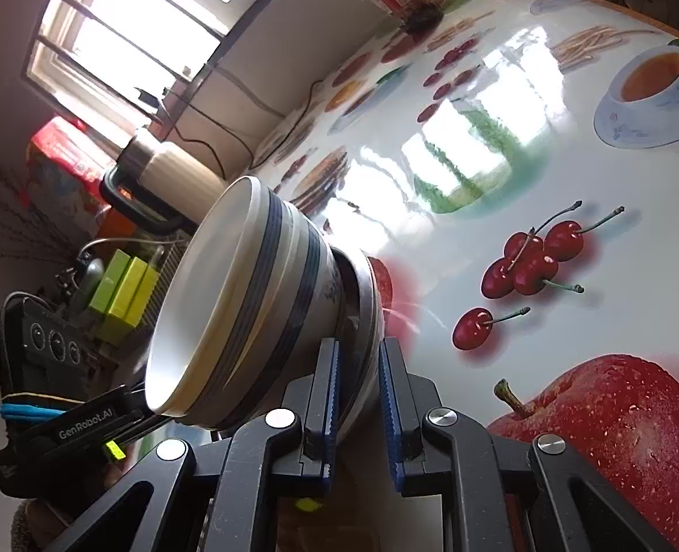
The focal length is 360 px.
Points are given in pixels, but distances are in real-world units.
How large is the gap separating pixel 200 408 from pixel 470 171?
0.575 ft

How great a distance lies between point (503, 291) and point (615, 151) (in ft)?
0.268

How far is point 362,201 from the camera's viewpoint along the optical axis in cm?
25.7

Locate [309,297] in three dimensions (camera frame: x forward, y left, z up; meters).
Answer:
(0.121, 0.010, -0.008)

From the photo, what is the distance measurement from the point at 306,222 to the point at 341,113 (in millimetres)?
329

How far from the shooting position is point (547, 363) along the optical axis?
0.103m

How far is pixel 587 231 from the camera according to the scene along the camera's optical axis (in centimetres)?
11.1

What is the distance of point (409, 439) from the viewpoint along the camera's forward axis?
7.2 cm

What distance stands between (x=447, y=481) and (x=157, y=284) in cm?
73.7

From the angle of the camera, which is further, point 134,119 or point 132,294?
point 134,119

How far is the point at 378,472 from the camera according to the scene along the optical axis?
132 mm

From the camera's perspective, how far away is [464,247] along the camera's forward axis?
0.524 feet

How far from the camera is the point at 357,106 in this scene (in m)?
0.381

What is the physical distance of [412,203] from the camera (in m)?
0.208

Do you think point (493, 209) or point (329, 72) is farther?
point (329, 72)

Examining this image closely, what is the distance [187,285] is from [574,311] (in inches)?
7.42

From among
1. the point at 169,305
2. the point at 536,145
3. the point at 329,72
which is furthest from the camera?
the point at 329,72

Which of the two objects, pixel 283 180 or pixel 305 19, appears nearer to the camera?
pixel 283 180

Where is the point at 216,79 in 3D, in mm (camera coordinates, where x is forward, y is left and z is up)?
(660, 276, 427)

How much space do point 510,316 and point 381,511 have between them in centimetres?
9.3

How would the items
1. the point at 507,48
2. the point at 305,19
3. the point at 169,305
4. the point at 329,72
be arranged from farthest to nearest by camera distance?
the point at 329,72 → the point at 305,19 → the point at 507,48 → the point at 169,305

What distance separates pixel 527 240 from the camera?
0.134 m

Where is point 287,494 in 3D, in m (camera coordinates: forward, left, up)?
(0.066, 0.012, -0.047)
